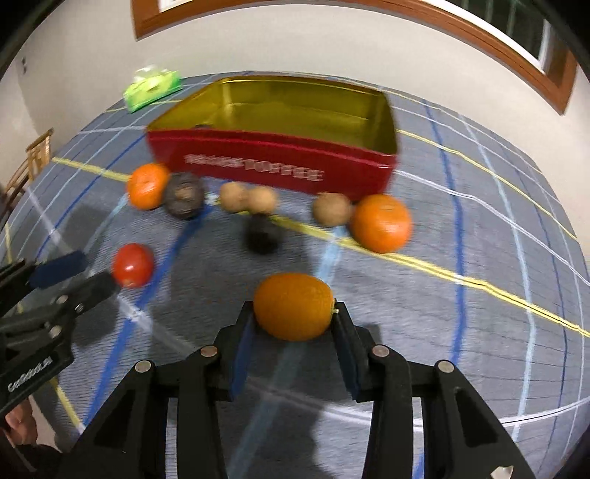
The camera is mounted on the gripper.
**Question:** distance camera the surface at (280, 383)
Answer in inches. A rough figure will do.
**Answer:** 4 inches.

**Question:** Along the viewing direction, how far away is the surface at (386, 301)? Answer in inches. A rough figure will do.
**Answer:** 5 inches.

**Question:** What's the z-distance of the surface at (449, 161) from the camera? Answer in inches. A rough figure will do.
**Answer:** 9 inches.

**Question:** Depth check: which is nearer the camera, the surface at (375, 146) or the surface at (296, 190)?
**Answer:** The surface at (296, 190).

